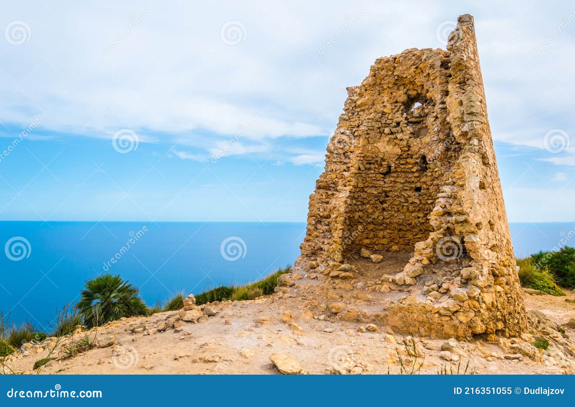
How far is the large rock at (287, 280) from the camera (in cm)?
744.1
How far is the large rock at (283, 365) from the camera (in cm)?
361.5
